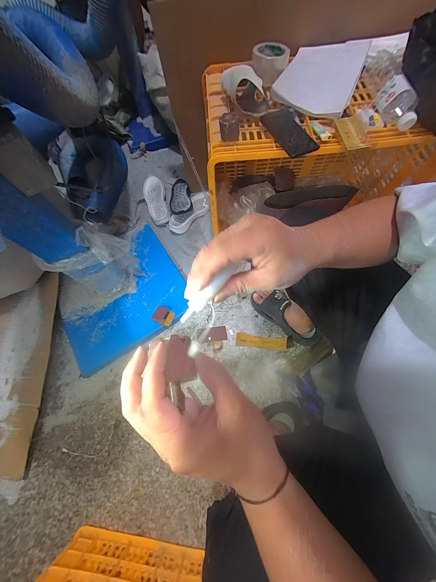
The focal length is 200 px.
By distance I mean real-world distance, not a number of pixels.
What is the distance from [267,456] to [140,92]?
150.4cm

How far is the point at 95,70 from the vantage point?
1.231 m

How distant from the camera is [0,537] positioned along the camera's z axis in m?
0.621

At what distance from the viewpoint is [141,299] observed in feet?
2.695

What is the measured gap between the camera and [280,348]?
29.94 inches

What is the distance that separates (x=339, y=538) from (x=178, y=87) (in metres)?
1.189

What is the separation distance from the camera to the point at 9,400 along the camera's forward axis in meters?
0.735

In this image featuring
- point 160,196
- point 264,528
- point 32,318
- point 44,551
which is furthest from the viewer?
point 160,196

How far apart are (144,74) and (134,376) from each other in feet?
4.482

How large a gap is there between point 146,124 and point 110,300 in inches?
43.29

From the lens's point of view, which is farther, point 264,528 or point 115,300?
point 115,300

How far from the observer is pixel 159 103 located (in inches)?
37.34

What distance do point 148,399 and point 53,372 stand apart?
891 mm

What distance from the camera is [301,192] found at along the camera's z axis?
830 millimetres

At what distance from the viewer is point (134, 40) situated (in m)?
0.898

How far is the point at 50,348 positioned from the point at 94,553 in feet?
2.090

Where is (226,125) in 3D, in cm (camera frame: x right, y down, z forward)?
(2.0, -37.8, 46.0)

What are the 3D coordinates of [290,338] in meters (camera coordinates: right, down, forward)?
(0.273, 0.180, 0.759)

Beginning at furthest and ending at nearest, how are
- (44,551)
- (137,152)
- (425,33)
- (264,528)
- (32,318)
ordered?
(137,152) > (32,318) > (44,551) > (425,33) > (264,528)

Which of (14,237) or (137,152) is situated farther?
(137,152)

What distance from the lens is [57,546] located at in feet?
2.004

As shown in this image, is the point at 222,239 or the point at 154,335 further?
the point at 154,335

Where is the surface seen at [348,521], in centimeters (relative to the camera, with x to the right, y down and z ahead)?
(18.4, 32.4, 28.3)
